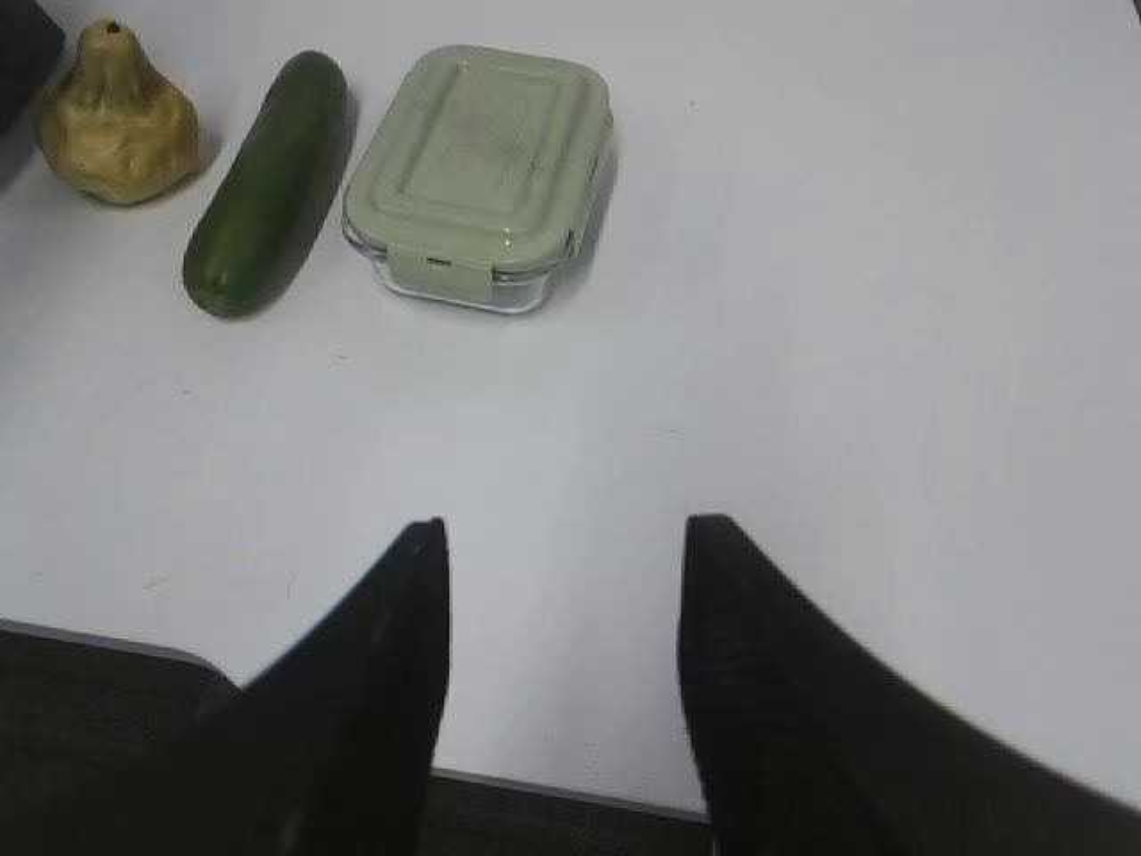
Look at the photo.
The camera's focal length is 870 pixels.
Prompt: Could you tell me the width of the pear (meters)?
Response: 0.069 metres.

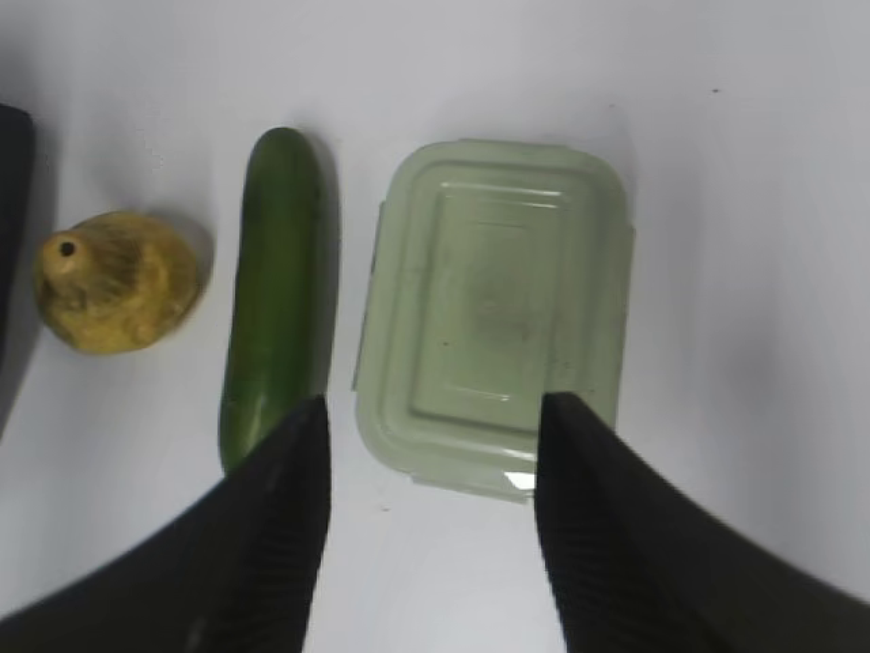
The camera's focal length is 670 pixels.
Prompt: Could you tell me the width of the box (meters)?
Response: 0.106 metres.

